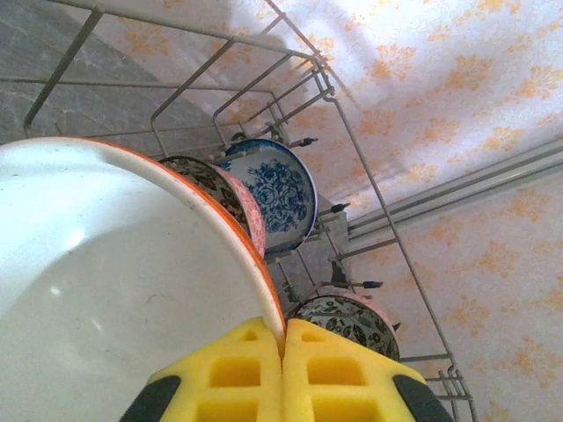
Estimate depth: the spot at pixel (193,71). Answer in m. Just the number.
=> 0.417
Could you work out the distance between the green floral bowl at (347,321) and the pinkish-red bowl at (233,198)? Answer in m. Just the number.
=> 0.227
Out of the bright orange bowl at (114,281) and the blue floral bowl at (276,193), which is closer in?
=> bright orange bowl
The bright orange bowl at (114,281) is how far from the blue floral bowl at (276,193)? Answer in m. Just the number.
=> 0.254
